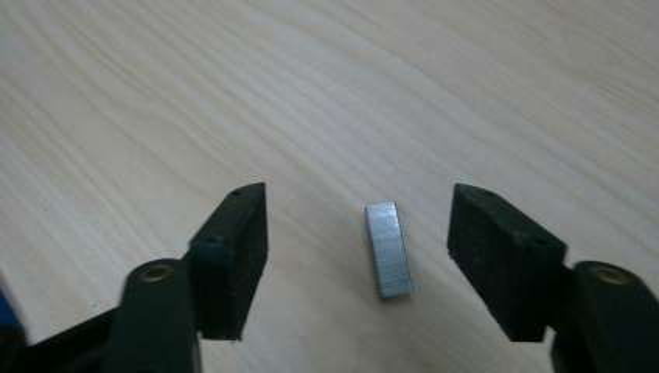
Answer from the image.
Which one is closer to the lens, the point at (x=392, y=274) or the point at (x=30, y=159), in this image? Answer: the point at (x=392, y=274)
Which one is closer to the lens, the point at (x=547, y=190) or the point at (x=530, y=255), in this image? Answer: the point at (x=530, y=255)
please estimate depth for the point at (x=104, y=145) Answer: roughly 16.3 cm
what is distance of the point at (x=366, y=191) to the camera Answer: roughly 14.8 cm
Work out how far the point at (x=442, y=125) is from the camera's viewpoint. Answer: roughly 15.5 cm
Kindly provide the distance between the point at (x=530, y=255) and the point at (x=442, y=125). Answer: roughly 9.8 cm
